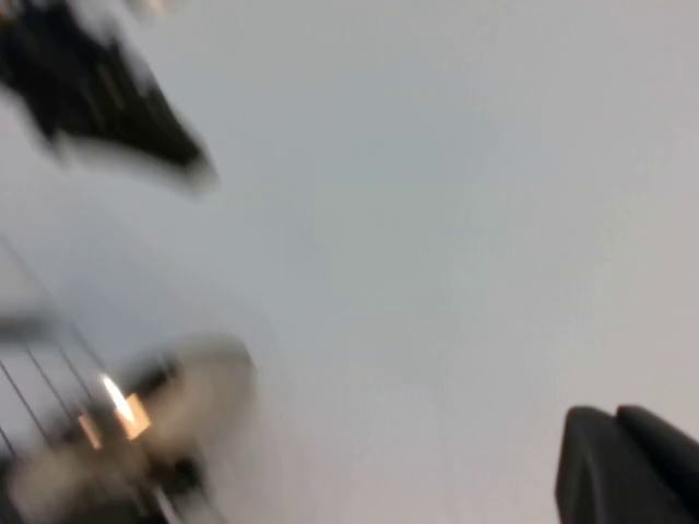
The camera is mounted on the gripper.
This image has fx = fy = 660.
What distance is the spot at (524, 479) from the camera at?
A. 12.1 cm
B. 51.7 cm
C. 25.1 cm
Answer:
B.
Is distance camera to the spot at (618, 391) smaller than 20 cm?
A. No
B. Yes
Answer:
A.
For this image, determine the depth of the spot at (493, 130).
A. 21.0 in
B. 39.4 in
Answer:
A.
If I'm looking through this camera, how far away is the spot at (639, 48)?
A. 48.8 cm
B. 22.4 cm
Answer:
A.
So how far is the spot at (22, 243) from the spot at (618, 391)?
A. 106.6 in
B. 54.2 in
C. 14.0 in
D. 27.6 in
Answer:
D.
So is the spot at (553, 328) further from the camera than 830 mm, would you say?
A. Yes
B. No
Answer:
B.
